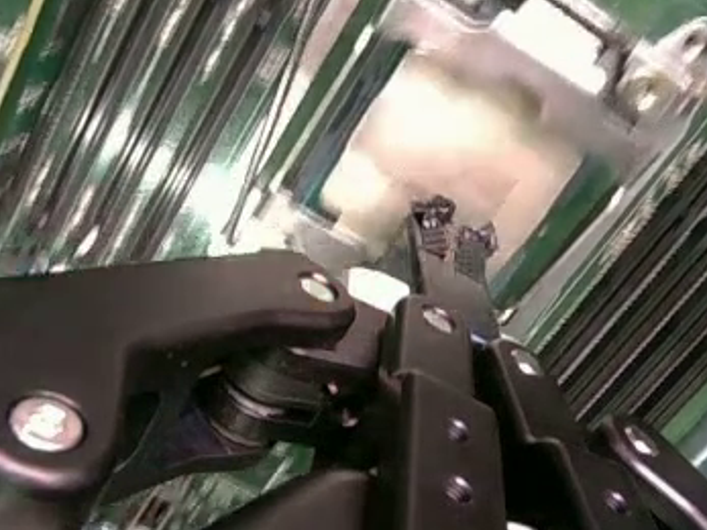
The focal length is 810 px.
How far are the point at (418, 145) and the point at (166, 131) from each other? In cm, please.
Best guess: 5.2 centimeters.

How far are the point at (151, 186) and the point at (133, 380) from each other? In cm, please.
Best guess: 9.1 centimeters.

How far are the point at (331, 29) and the point at (534, 115) from each other? In cm, please.
Best guess: 4.3 centimeters.

Camera-to-point at (331, 29) range? In cm, please.
Maybe 15.9 centimeters.

